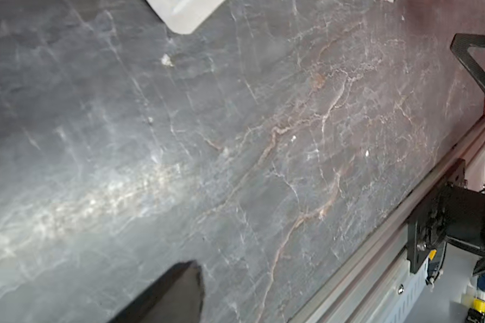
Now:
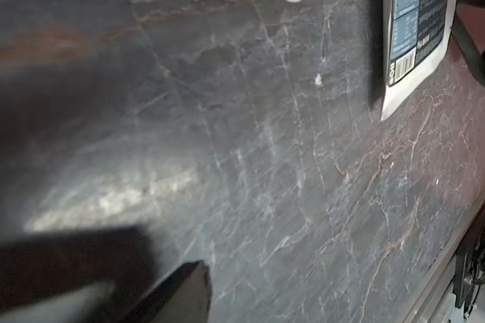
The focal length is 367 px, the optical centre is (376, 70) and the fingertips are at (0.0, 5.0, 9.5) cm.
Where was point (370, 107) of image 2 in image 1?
[249, 84]
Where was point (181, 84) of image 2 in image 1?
out of view
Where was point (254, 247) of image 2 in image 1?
[99, 218]
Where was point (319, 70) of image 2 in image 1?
[165, 51]
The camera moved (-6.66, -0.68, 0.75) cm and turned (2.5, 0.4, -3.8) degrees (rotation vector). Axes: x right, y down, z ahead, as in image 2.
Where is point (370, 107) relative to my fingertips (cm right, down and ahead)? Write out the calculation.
In image 1: (249, 84)
Lens distortion: small
Without the rotation = (249, 84) rotated by (-2.5, -0.4, 3.8) degrees = (245, 92)
Parallax in x = 245 - 370 = -125 px
Pixels from centre = 245 - 376 = -131 px
Depth = (focal length * move right - pixels from centre * move ahead) / parallax = (367 * (-6.66) - (-131) * 0.75) / (-125) = (-2444.22 - (-98.25)) / (-125) = -2345.97 / (-125) = 18.8 cm
Right of the camera = (x - centre x) * depth / focal length = (370 - 376) * 18.8 / 367 = -0.3 cm
Down from the camera = (y - centre y) * depth / focal length = (107 - 70) * 18.8 / 367 = 1.9 cm
Offset = (right, down, depth) - fingertips = (-0.3, 1.9, 18.8) - (0.0, 5.0, 9.5) = (-0.3, -3.1, 9.3) cm
Between the fingers? no
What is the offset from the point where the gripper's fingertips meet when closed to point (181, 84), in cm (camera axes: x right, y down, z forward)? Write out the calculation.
In image 1: out of view, so can't triangulate
Depth: about 9.6 cm
Right of the camera = (x - centre x) * depth / focal length = (181 - 376) * 9.6 / 367 = -5.1 cm
Down from the camera = (y - centre y) * depth / focal length = (84 - 70) * 9.6 / 367 = 0.4 cm
Offset = (right, down, depth) - fingertips = (-5.1, 0.4, 9.6) - (0.0, 5.0, 9.5) = (-5.1, -4.6, 0.1) cm
Between the fingers? no
